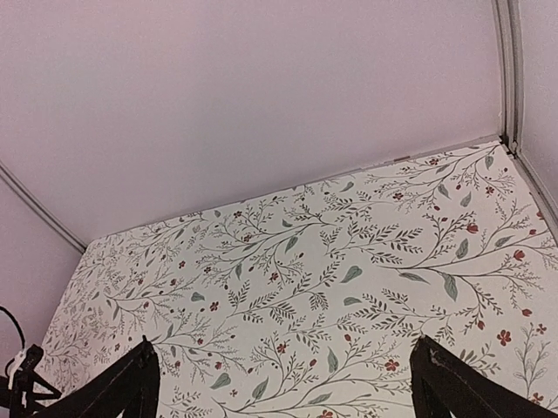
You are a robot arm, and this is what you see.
**From the camera, how far is pixel (357, 141), in metres?**
0.484 m.

**How far into the scene is pixel (408, 45), counting from the camera, in metres?**
0.354 m.

**What's the camera's distance to pixel (499, 190), in metres?**
0.345 m.

**does pixel (135, 288) sit further than 1 m away from the lens
Reply YES or NO.**
NO.

**Quick one: depth of pixel (244, 291), in metres?**
0.436 m.

